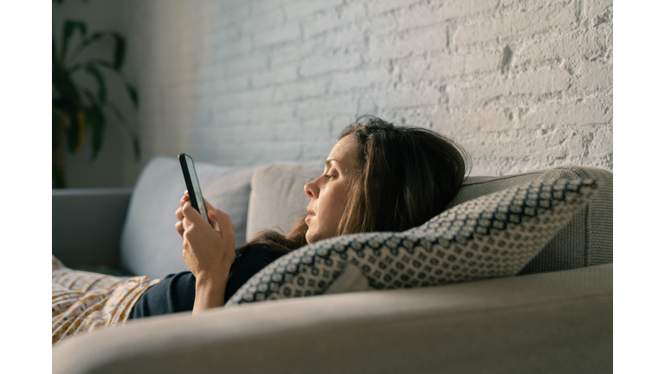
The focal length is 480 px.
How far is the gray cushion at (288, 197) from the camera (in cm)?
143.9
